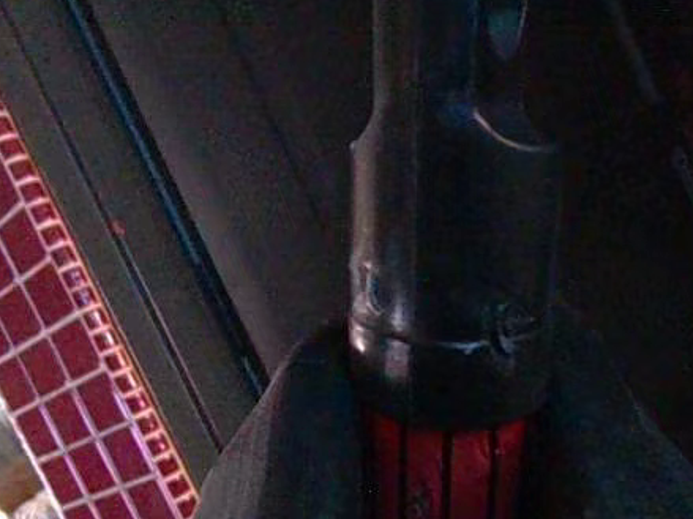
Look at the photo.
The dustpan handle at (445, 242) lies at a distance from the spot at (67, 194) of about 0.556 m.
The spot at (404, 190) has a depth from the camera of 0.063 m.
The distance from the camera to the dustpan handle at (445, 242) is 0.062 m.
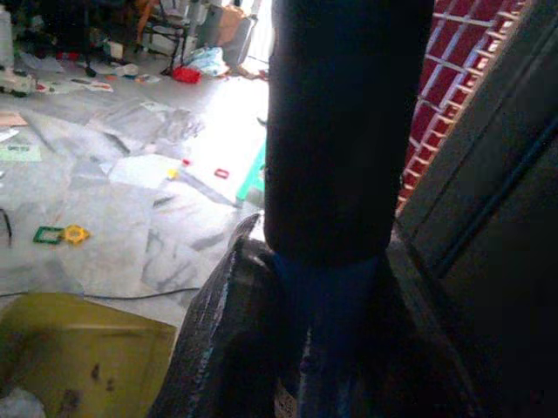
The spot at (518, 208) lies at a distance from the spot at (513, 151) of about 0.072 m.
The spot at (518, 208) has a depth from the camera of 0.434 m.
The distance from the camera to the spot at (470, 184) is 0.442 m.
